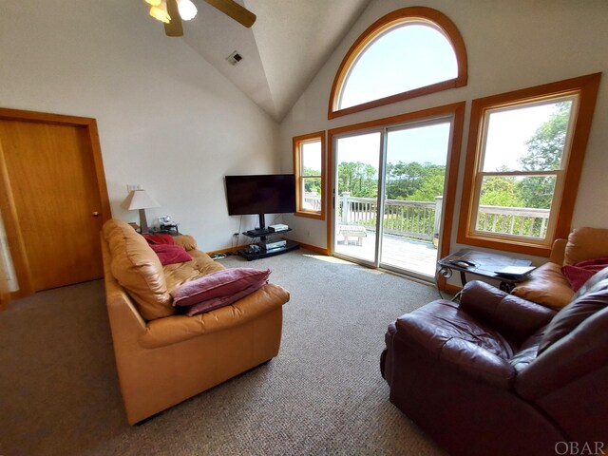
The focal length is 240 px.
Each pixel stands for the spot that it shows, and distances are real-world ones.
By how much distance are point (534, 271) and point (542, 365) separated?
5.15 feet

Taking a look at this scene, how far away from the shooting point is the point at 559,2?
1.92m

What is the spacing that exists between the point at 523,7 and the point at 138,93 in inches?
169

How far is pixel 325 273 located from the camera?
3441 mm

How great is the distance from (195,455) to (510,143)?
11.2 feet

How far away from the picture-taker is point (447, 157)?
270 cm

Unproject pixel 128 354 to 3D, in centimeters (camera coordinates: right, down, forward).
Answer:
(-87, 63, 118)

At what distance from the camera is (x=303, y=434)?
4.14ft

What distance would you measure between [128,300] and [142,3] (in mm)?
3957

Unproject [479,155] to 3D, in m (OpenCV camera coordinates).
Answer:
(1.83, -0.76, 2.50)

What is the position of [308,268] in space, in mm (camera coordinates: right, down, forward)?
(65, 611, 3629)

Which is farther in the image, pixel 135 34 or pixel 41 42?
pixel 135 34

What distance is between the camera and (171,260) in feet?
8.52

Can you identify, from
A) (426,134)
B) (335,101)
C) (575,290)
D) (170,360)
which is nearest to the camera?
(170,360)

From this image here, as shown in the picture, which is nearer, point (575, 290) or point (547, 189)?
point (575, 290)

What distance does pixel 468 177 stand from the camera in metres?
2.54

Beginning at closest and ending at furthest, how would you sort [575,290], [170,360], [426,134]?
1. [170,360]
2. [575,290]
3. [426,134]

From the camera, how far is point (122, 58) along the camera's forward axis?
3.06 m

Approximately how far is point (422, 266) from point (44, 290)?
5.05 metres

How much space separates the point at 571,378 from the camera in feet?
2.50

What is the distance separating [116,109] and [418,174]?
4.25m

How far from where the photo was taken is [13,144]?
264 cm

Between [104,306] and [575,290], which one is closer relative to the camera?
[575,290]
